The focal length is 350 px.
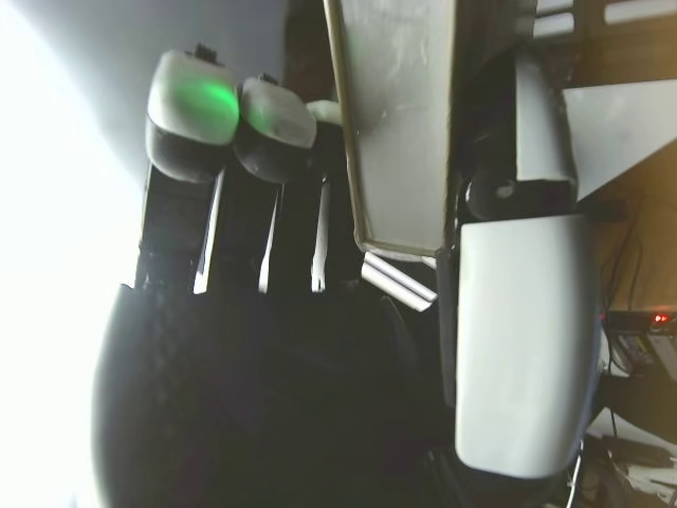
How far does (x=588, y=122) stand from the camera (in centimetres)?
42.9

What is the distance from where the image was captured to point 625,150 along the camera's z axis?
16.76 inches

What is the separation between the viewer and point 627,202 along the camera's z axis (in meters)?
0.814

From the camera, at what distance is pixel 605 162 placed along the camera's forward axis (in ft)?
1.483

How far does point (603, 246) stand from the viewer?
0.844 meters

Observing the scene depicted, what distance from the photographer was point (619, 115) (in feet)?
1.314
